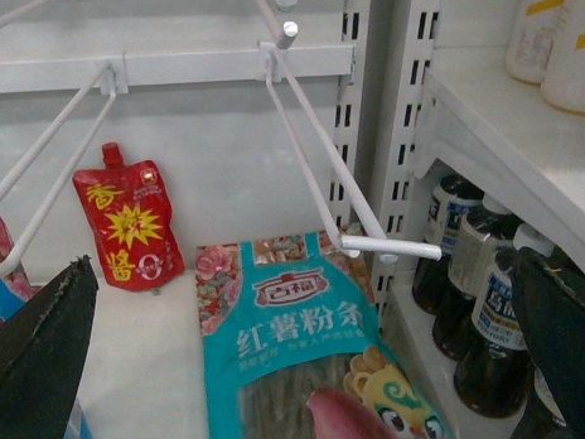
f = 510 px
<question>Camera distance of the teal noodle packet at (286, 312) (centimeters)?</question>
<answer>Close to 49.6cm.</answer>
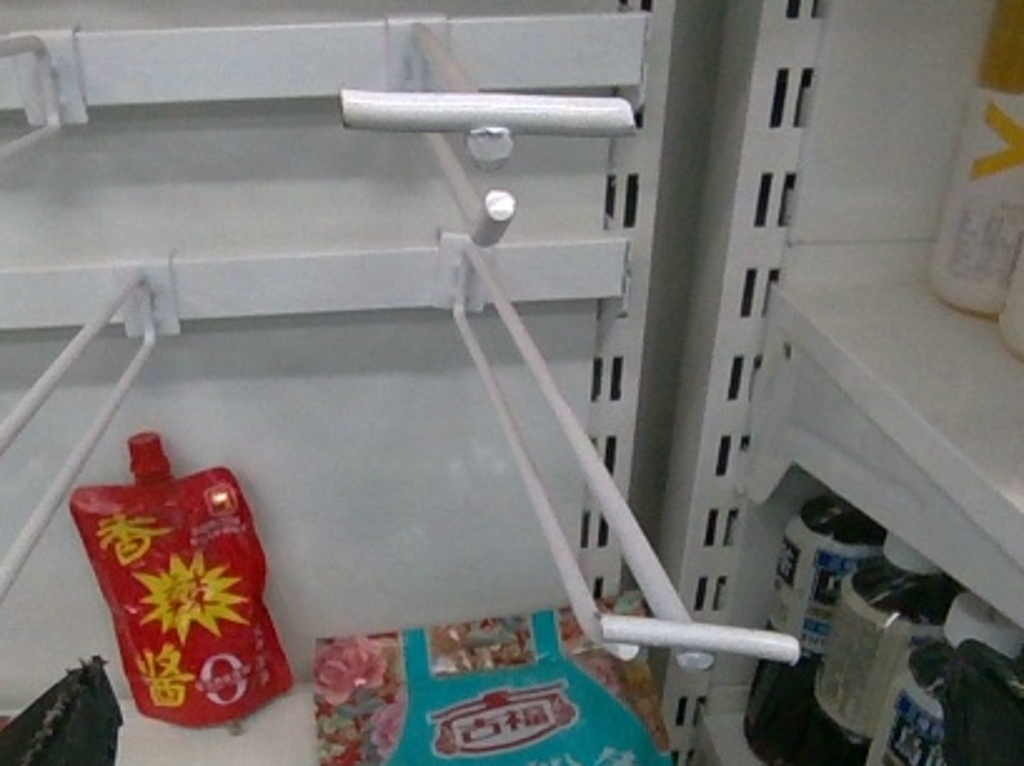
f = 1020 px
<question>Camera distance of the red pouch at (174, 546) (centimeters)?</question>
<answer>Close to 54.7cm.</answer>
